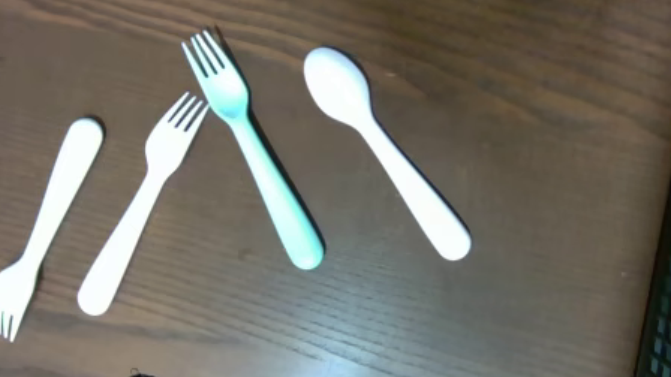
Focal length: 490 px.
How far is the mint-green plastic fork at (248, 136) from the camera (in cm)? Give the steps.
Real size ≈ 16.7 cm
Opposite edges: (197, 33), (314, 267)
Size in the image = √((314 − 197)² + (267 − 33)²) = 262 px
Depth = focal length × real size / size in the image = 490 × 16.7 / 262 = 31.2 cm
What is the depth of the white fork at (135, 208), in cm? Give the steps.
Real size ≈ 16.0 cm
Opposite edges: (84, 311), (191, 97)
Size in the image = √((191 − 84)² + (311 − 97)²) = 239 px
Depth = focal length × real size / size in the image = 490 × 16.0 / 239 = 32.8 cm
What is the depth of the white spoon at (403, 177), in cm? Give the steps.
Real size ≈ 16.1 cm
Opposite edges: (313, 51), (461, 258)
Size in the image = √((461 − 313)² + (258 − 51)²) = 254 px
Depth = focal length × real size / size in the image = 490 × 16.1 / 254 = 31.1 cm
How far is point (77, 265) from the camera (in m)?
0.323
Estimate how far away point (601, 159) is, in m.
0.305
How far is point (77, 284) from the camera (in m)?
0.324
